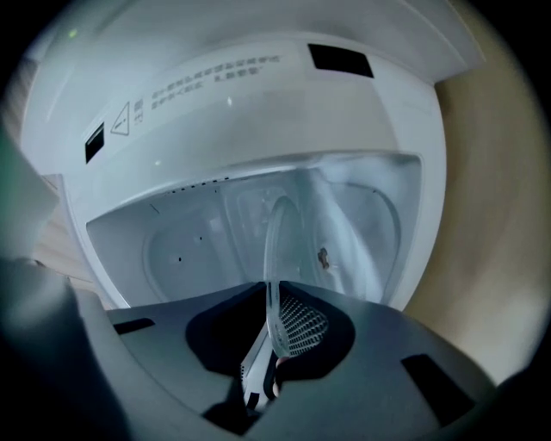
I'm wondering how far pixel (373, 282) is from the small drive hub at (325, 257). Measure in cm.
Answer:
11.0 cm
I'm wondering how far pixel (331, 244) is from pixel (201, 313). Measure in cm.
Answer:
16.7 cm
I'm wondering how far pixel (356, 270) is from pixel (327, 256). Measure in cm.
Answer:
7.5 cm
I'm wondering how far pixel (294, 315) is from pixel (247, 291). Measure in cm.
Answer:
4.1 cm
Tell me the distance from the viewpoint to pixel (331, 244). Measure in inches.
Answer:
6.8 in
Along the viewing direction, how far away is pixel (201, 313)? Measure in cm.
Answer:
5.4 cm
